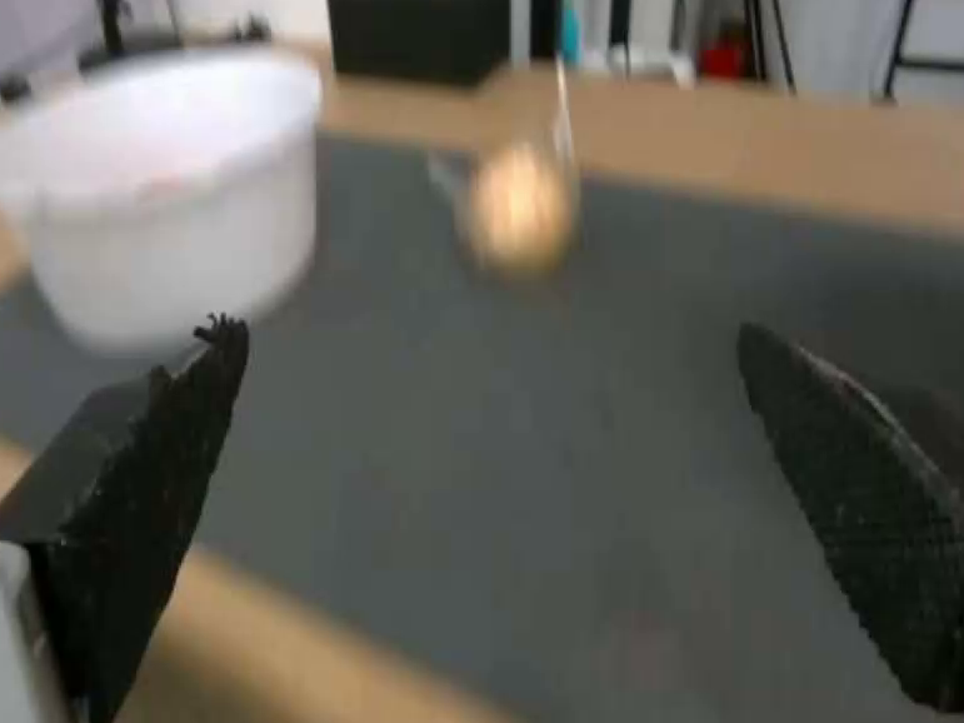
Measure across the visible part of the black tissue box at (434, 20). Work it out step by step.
True span ≈ 22.3 cm
Edge pixels: (329, 15), (509, 25)
Span in the image = √((509 - 329)² + (25 - 15)²) = 180 px
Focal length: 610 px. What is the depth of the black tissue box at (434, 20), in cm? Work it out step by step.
Depth = focal length × true span / span in the image = 610 × 22.3 / 180 = 75.6 cm
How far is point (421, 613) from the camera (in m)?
0.265
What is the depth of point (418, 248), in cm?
47.2
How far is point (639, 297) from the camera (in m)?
0.410
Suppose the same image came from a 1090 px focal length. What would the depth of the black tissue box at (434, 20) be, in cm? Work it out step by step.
Depth = focal length × true span / span in the image = 1090 × 22.3 / 180 = 135.0 cm
